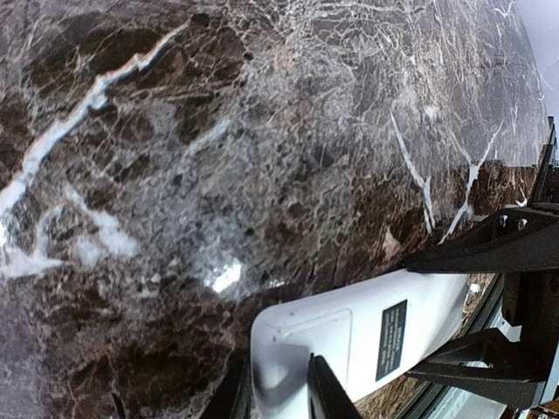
the surface at [300, 168] further from lens than the surface at [160, 168]
Answer: yes
Of the two, the surface at [86, 12] and the surface at [380, 16], which is closest to the camera? Answer in a sentence.
Answer: The surface at [86, 12] is in front.
Camera distance of the surface at [461, 102]? Give it in centimeters. Tell me briefly.
Answer: Depth: 17 cm.
Looking at this photo, what's the depth of the surface at [514, 175]? Give it in centimeters. Tell me briefly.
Answer: Approximately 23 cm.
